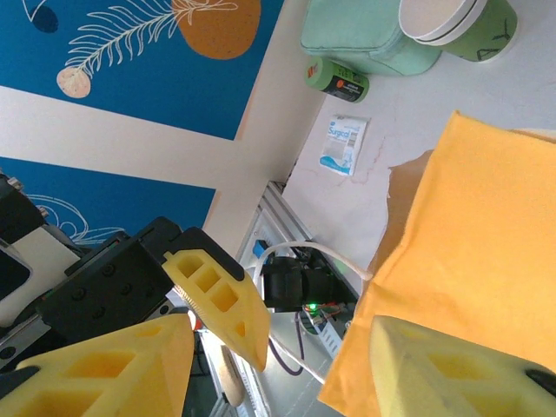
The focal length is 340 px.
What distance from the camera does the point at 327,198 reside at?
0.655 meters

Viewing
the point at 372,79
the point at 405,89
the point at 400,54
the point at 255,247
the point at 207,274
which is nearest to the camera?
the point at 207,274

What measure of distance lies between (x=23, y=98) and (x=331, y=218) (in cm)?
55.7

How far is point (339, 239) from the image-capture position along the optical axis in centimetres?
61.6

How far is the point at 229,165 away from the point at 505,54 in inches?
20.81

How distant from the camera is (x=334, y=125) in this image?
0.648m

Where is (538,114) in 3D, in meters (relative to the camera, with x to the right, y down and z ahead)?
(0.290, -0.104, 0.374)

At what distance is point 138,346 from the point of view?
7.2 cm

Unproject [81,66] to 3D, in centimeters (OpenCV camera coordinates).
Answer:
(-32.0, -23.3, 55.4)

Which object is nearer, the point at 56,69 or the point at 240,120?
the point at 56,69

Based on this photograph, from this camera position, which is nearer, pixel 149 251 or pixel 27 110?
pixel 149 251

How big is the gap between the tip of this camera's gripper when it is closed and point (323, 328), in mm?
567

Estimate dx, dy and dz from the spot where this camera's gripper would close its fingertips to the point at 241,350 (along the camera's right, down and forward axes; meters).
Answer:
(-0.016, 0.025, 0.046)

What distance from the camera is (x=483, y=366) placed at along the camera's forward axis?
0.067 m

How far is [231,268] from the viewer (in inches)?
6.22

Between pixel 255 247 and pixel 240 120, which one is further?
pixel 255 247

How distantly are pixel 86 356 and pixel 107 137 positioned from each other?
0.645m

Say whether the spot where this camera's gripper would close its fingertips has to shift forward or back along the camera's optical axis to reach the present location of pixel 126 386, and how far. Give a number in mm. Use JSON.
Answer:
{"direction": "back", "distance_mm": 36}

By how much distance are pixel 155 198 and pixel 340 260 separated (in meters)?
0.417

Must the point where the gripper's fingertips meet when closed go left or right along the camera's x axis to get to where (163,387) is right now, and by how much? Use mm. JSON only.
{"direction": "left", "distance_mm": 26}

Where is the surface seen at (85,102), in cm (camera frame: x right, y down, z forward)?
(-33.0, -18.3, 58.6)

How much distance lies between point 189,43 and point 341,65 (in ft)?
0.882

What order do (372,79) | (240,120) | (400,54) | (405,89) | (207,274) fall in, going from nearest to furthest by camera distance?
(207,274), (400,54), (405,89), (372,79), (240,120)

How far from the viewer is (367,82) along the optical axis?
591mm

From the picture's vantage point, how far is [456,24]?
0.345 m

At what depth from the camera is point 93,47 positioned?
0.547 metres

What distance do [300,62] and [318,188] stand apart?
0.854 ft
